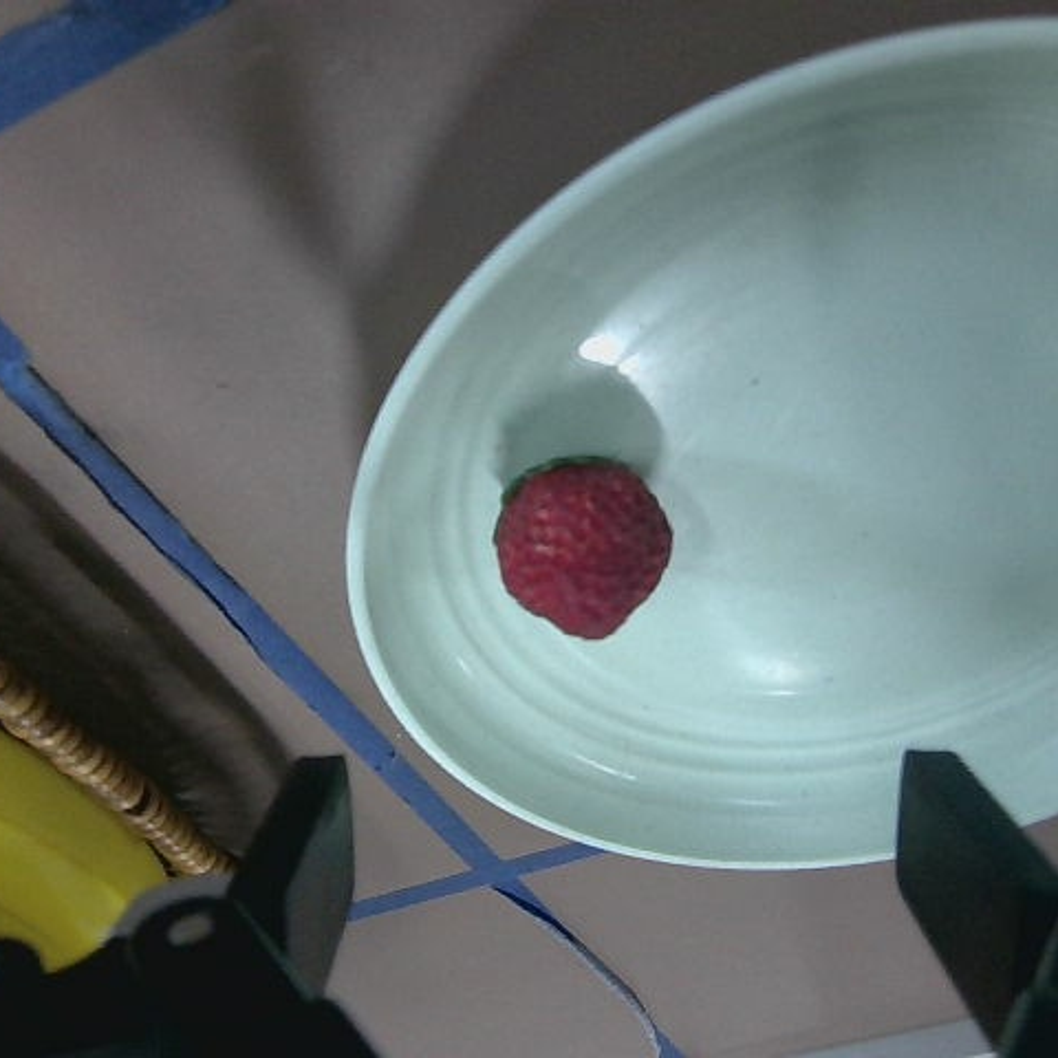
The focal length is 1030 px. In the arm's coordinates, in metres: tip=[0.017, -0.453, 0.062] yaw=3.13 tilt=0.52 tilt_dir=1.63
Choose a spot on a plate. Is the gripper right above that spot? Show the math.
Plate: pixel (893, 309)
Going straight down, the gripper lands at: (609, 618)
Gap right in the image ~ 0.050 m
Gap up in the image ~ 0.044 m
Image right, in the arm's axes = (cos(yaw), sin(yaw)) = (cos(3.13), sin(3.13)) = (-1.000, 0.012)
Image up, in the arm's axes = (-sin(yaw), cos(yaw)) = (-0.012, -1.000)
Move = gap right * image right + gap up * image up = 0.050 * (-1.000, 0.012) + 0.044 * (-0.012, -1.000) = (-0.051, -0.043) m
Target = tip + move = (0.017, -0.453) + (-0.051, -0.043) = (-0.034, -0.496) m
Length of the move = sqrt((-0.051)**2 + (-0.043)**2) = 0.067 m
Lined up (within 0.02 m)? 0.067 >= 0.02, so no
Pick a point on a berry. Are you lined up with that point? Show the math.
Berry: pixel (585, 530)
Going straight down, the gripper lands at: (609, 618)
Gap right in the image ~ -0.003 m
Gap up in the image ~ 0.016 m
Image right, in the arm's axes = (cos(yaw), sin(yaw)) = (cos(3.13), sin(3.13)) = (-1.000, 0.012)
Image up, in the arm's axes = (-sin(yaw), cos(yaw)) = (-0.012, -1.000)
Move = gap right * image right + gap up * image up = -0.003 * (-1.000, 0.012) + 0.016 * (-0.012, -1.000) = (0.003, -0.016) m
Target = tip + move = (0.017, -0.453) + (0.003, -0.016) = (0.020, -0.469) m
Length of the move = sqrt(0.003**2 + (-0.016)**2) = 0.016 m
Lined up (within 0.02 m)? 0.016 < 0.02, so yes
